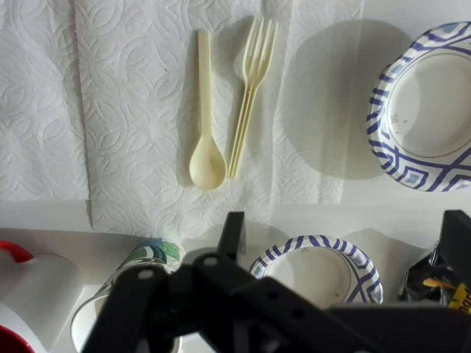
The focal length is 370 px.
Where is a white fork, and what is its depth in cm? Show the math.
Position in the image: (261, 40)
Edge pixels: (233, 177), (264, 20)
Span in pixels = √((264 - 233)² + (177 - 20)²) = 160 px
Physical span ≈ 14.7 cm
Distance = focal length · physical span / span in pixels = 370 · 14.7 / 160 = 34.0 cm
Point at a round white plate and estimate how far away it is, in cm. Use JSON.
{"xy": [449, 118], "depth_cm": 35.7}
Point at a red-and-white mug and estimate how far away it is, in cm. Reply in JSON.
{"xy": [8, 324], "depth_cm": 29.3}
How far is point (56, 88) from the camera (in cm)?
32.8
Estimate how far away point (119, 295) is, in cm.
9.9
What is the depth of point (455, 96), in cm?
35.0
